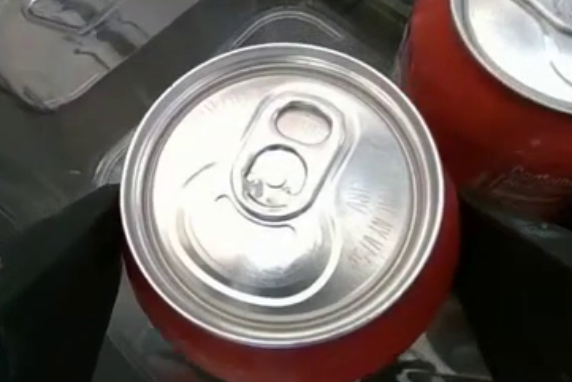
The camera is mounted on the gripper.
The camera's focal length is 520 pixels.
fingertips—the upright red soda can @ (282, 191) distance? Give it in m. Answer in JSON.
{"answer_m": 0.027}

